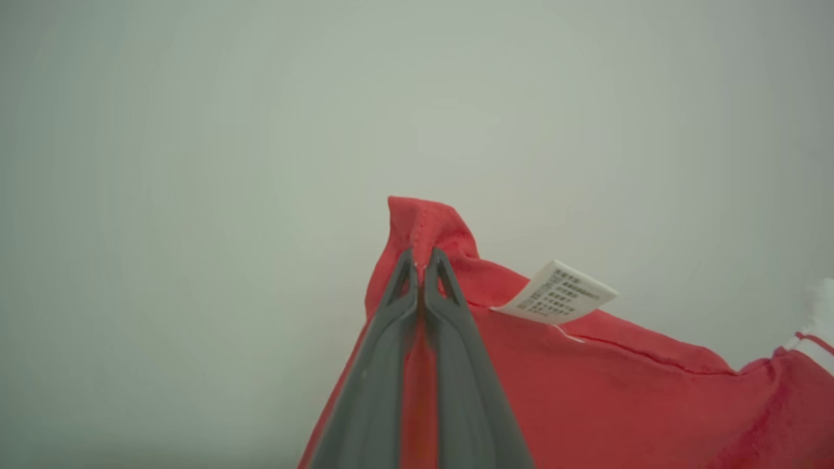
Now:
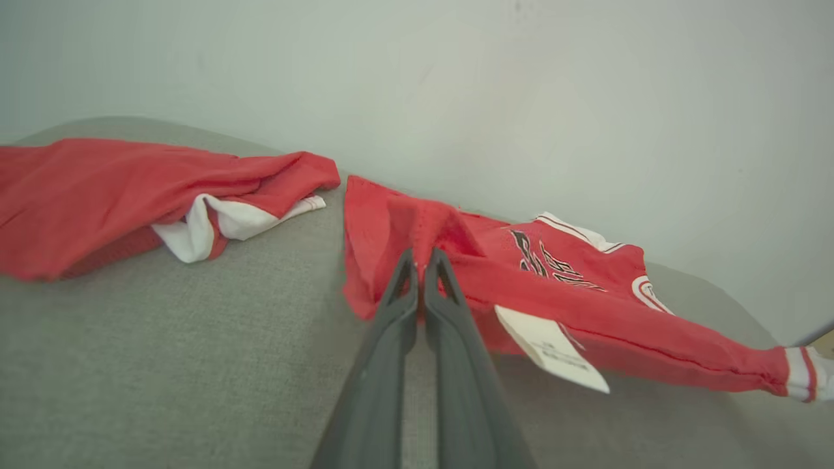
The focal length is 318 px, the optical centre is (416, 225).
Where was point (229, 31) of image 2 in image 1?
[150, 354]
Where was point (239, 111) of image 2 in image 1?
[167, 429]
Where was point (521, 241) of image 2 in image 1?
out of view
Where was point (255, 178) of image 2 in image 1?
out of view
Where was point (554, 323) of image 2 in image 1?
moved
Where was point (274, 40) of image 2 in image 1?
[201, 358]
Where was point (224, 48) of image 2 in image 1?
[145, 369]
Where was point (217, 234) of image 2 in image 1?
out of view
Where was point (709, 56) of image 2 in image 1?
[730, 288]
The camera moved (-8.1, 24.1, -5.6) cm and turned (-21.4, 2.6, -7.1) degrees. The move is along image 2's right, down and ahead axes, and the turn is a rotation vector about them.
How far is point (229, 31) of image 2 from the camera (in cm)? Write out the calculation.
Match in image 1: (150, 354)
Lens distortion: too large to triangulate
Estimated depth ≈ 42.6 cm
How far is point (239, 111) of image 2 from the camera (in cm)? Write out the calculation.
Match in image 1: (167, 429)
Lens distortion: too large to triangulate
Estimated depth ≈ 49.0 cm
